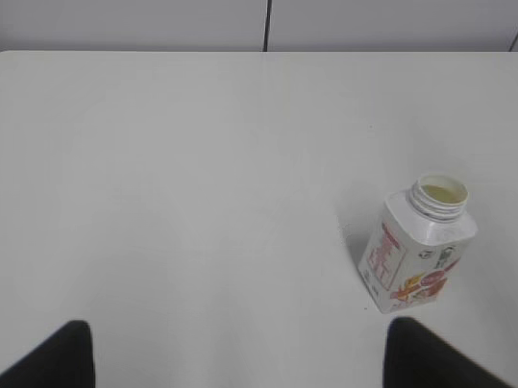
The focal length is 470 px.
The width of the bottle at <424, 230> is 65mm.
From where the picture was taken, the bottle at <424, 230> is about 334mm away.
